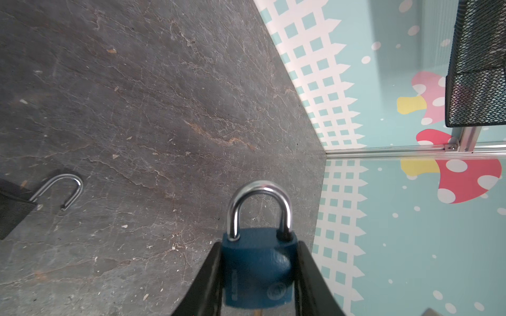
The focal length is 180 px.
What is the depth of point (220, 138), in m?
0.32
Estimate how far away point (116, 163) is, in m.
0.20
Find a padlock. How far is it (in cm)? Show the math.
Position in the image: (259, 252)
Opposite edges: (222, 244), (296, 244)
Size in the image = 296 − 222 = 74 px
Real size ≈ 3.6 cm
Depth = focal length × real size ÷ size in the image = 180 × 3.6 ÷ 74 = 8.8 cm
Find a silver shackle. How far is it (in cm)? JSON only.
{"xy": [262, 187], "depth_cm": 8.9}
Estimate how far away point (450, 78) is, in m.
0.34
